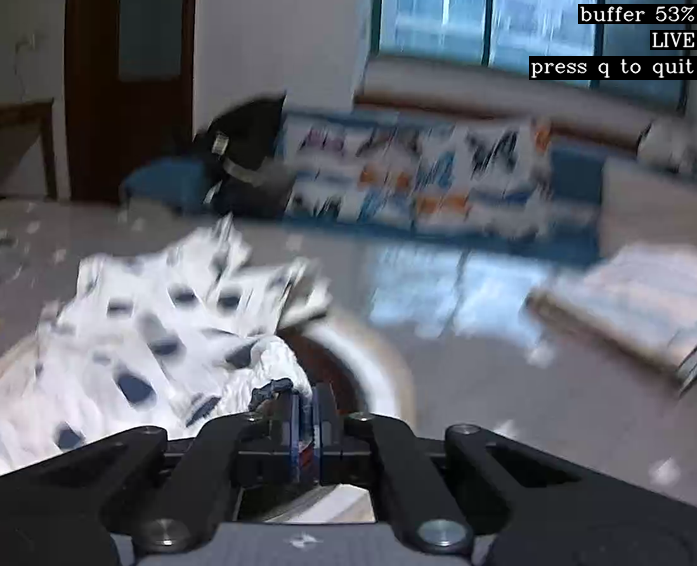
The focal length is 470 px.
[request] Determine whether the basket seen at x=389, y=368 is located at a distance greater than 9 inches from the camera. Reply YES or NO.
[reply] YES
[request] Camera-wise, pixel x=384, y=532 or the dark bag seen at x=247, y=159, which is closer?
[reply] pixel x=384, y=532
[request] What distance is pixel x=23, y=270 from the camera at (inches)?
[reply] 17.4
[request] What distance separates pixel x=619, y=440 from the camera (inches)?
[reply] 11.4
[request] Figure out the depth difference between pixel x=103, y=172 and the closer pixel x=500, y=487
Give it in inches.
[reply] 97.7
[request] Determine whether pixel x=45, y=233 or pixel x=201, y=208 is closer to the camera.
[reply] pixel x=45, y=233
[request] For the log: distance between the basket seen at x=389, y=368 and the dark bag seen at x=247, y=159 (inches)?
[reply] 56.9
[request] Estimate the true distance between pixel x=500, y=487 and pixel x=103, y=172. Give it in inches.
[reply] 117.9
